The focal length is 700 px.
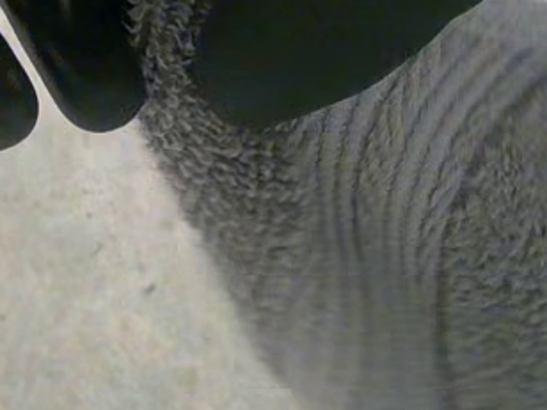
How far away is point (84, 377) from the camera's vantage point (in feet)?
1.956

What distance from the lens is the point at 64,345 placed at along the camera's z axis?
1.969 ft

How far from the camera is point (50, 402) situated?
58.6 cm

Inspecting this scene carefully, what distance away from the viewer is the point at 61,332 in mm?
602

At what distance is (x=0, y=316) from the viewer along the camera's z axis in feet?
1.957

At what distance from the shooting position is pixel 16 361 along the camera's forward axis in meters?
0.589

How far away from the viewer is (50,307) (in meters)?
0.606

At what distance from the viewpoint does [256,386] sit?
2.040 feet

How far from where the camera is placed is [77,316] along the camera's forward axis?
609 mm
